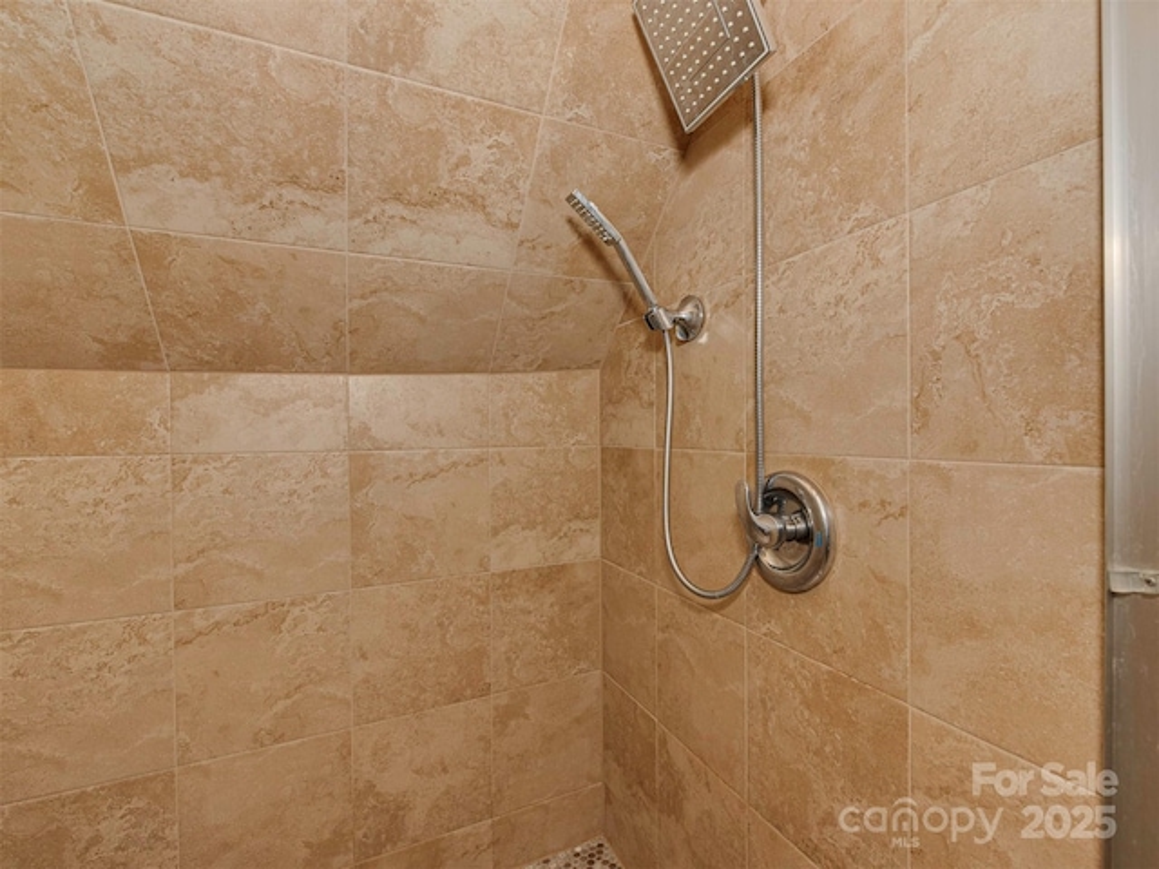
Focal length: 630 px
<question>In the real world, how long is the handheld shower wand?</question>
<answer>29.7 cm</answer>
<question>Tell me the distance from the viewpoint to the flexible metal shower hose.</question>
<answer>85.3 cm</answer>
<question>Which one is less deep in the scene, the handheld shower wand or the travertine-look tile at (1013, 317)?</question>
<answer>The travertine-look tile</answer>
<question>What's your best estimate of how long the travertine-look tile at (1013, 317) is?</question>
<answer>27.9 cm</answer>
